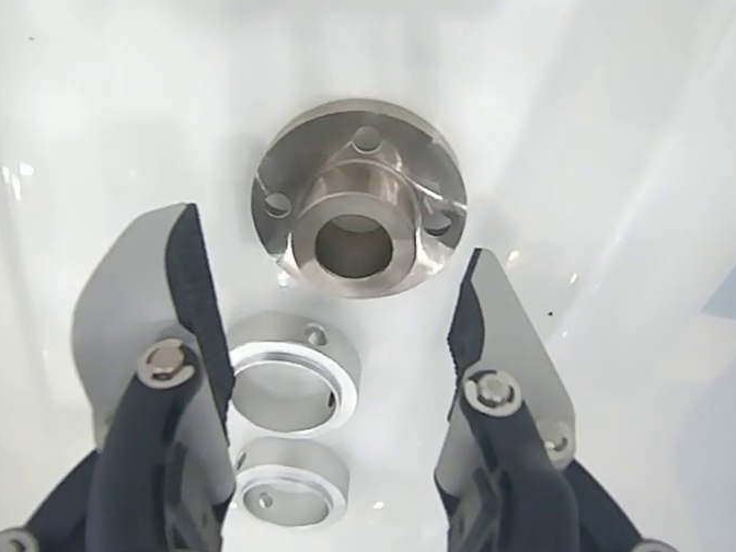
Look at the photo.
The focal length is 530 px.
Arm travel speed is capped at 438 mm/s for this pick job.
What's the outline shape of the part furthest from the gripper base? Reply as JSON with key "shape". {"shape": "round"}
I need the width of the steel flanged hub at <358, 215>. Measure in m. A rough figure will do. 0.05
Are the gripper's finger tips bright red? No, they're grey and black.
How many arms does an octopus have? An octopus has eight arms.
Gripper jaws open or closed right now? Open.
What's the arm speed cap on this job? The arm travel speed is capped at 438 mm/s.
